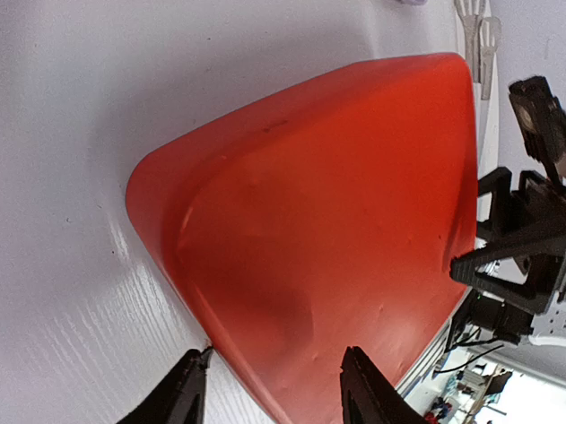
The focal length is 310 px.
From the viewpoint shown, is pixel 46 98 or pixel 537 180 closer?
pixel 46 98

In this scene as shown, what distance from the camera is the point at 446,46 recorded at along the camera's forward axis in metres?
0.273

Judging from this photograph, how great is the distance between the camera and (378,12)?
187 mm

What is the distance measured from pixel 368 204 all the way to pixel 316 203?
1.03 inches

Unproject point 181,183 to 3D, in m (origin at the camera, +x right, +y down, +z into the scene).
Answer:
(-0.025, -0.007, 0.073)

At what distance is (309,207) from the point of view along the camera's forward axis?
0.093m

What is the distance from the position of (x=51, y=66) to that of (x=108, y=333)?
11.2cm

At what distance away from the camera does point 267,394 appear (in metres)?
0.101

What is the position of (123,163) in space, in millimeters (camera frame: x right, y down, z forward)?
(-62, -19, 107)

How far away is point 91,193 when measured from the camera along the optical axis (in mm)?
101

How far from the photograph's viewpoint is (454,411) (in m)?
0.636

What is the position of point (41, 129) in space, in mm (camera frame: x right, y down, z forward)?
(-86, -29, 83)

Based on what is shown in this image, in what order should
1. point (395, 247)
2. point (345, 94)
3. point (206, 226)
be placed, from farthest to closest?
point (395, 247), point (345, 94), point (206, 226)

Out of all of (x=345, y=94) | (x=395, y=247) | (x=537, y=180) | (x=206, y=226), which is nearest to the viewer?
(x=206, y=226)

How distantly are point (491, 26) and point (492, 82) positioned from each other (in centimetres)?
14.0

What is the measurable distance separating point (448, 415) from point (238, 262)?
2.952 ft

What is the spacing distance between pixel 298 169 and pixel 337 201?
0.020 metres

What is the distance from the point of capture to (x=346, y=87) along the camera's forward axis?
0.101 metres

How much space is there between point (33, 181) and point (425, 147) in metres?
0.161

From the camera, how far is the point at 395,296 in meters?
0.137

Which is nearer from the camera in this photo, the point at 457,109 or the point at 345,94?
the point at 345,94

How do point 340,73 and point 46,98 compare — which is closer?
point 46,98

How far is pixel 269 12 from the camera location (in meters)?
0.132
